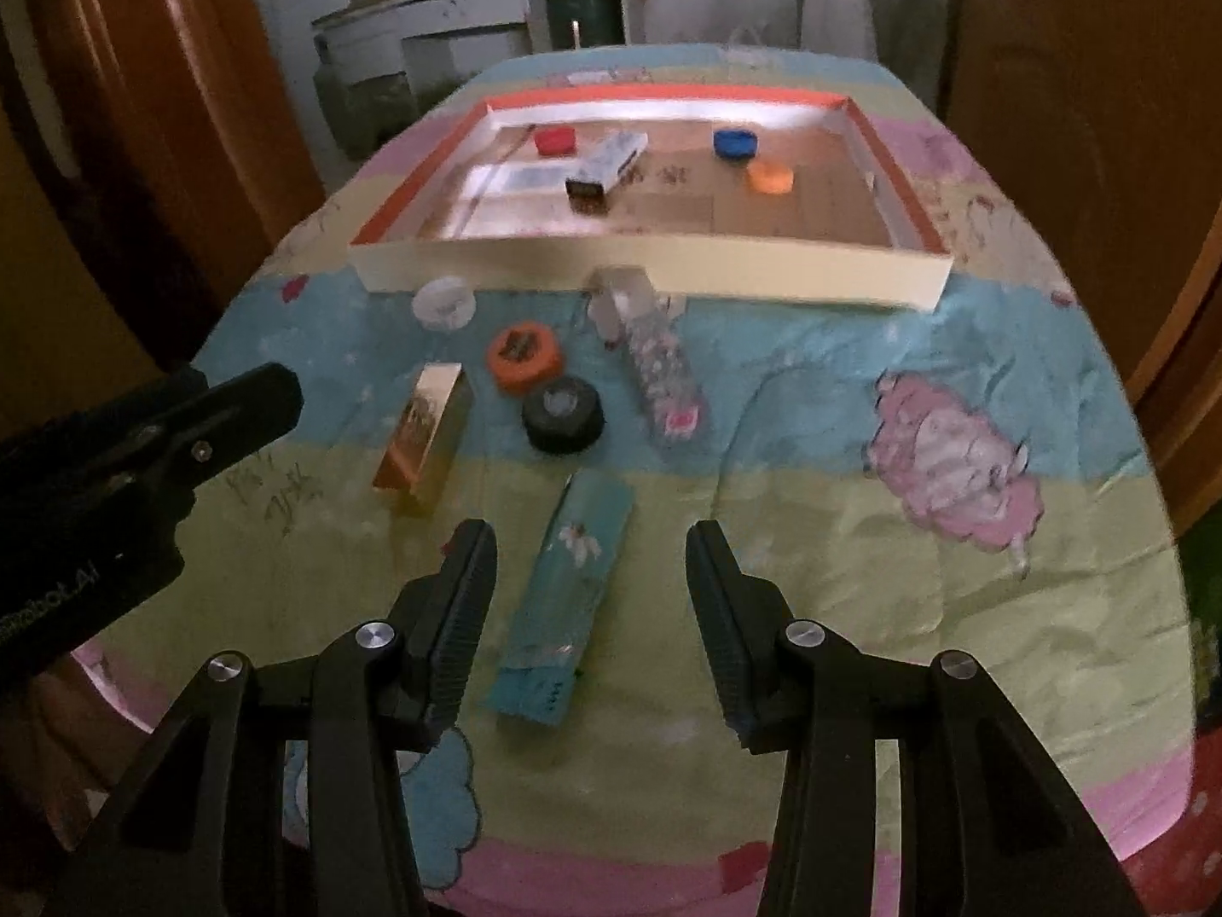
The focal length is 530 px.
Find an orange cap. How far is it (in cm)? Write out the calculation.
Location: (524, 356)
Edges: (491, 375), (555, 339)
Size in the image = √((555 − 491)² + (375 − 339)²) = 73 px
True size ≈ 2.9 cm
Depth = focal length × true size / size in the image = 530 × 2.9 / 73 = 21.1 cm
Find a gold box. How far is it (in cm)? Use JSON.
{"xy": [424, 438], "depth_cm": 18.3}
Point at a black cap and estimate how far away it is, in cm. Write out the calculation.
Location: (563, 412)
Edges: (526, 429), (601, 402)
Size in the image = √((601 − 526)² + (429 − 402)²) = 80 px
True size ≈ 2.9 cm
Depth = focal length × true size / size in the image = 530 × 2.9 / 80 = 19.2 cm
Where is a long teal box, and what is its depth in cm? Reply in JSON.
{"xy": [569, 587], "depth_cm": 14.7}
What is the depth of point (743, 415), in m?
0.190
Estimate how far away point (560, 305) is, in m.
0.242
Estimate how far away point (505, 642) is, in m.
0.146
